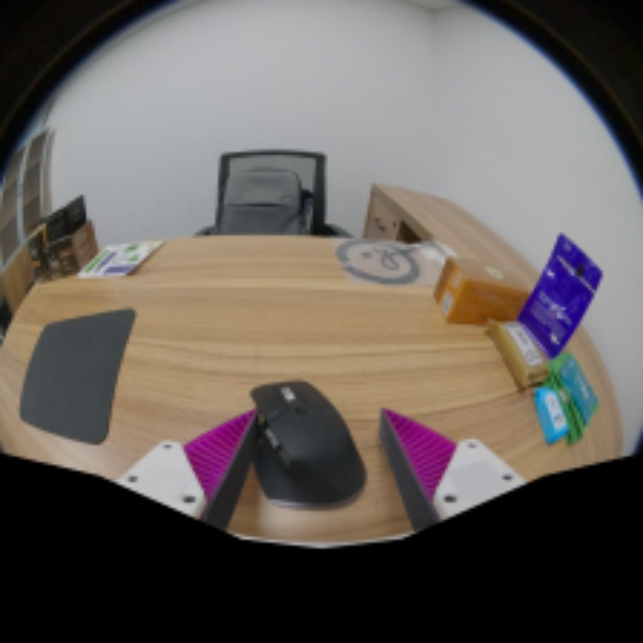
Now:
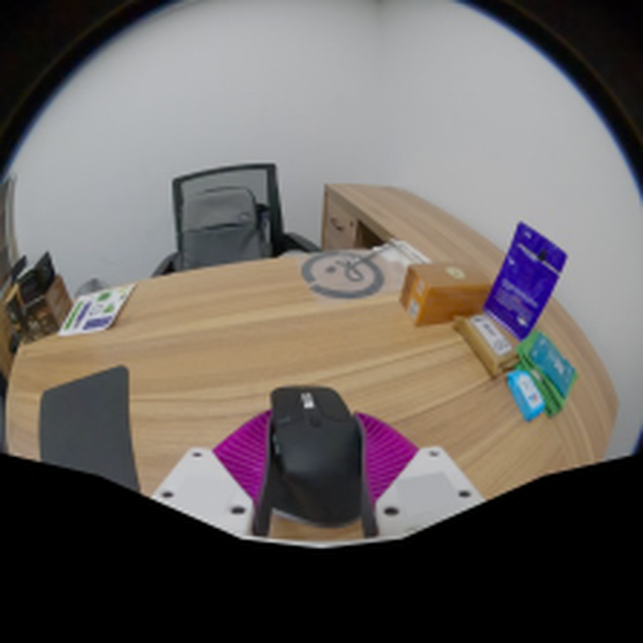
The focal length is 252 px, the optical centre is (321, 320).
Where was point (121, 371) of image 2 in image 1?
[129, 314]
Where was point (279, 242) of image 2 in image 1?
[320, 231]
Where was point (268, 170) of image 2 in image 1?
[317, 160]
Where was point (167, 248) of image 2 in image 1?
[207, 220]
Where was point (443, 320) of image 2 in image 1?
[476, 321]
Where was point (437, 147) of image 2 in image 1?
[486, 163]
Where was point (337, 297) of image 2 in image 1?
[368, 279]
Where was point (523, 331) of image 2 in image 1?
[555, 349]
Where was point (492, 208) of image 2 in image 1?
[534, 229]
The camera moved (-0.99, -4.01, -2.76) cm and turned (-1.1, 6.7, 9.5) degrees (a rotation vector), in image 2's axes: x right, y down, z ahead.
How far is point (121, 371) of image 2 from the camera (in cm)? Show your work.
Same point in image 1: (129, 314)
Lens distortion: too large to triangulate
Depth by eye: about 26.9 cm
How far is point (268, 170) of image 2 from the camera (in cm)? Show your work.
Same point in image 1: (317, 160)
Lens distortion: too large to triangulate
Depth by eye: about 85.6 cm
